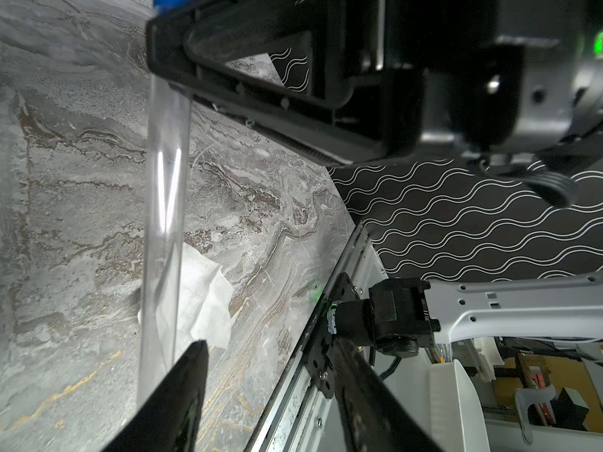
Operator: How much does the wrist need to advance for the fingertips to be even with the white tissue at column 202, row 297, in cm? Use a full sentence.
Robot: The white tissue at column 202, row 297 lies ahead of the gripper tips, along the gripper axis, by 14.0 cm.
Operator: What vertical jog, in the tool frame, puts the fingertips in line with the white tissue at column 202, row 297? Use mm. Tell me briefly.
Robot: Move 106 mm down.
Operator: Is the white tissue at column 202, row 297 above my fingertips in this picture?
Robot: Yes.
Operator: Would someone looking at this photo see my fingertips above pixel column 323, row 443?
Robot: Yes.
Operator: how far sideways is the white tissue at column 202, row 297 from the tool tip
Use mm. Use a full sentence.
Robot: I need to move sideways to line up with the white tissue at column 202, row 297, and the move is 75 mm left.
